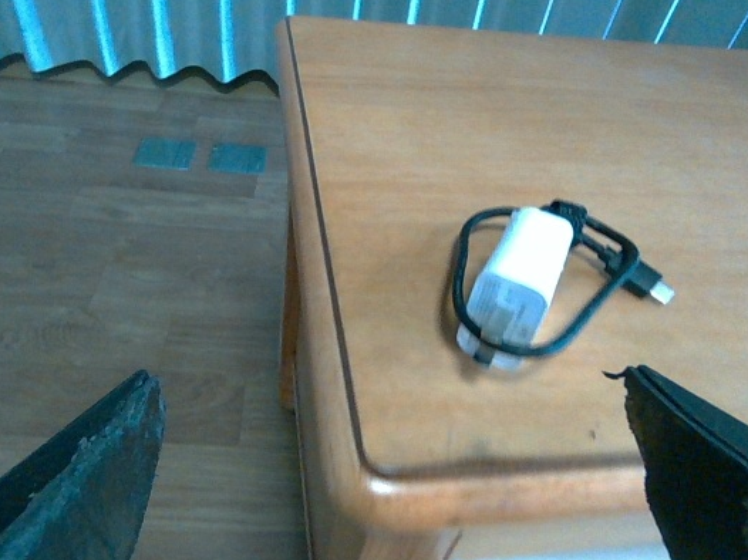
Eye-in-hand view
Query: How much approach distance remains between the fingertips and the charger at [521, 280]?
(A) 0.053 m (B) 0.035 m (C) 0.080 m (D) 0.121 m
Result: (C) 0.080 m
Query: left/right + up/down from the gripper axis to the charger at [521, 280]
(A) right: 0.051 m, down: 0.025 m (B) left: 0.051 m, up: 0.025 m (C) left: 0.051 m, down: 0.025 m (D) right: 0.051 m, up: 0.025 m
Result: (A) right: 0.051 m, down: 0.025 m
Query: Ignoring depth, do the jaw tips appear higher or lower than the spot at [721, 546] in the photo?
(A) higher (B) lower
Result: (A) higher
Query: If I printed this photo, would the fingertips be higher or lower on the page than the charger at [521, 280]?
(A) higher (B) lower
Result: (B) lower
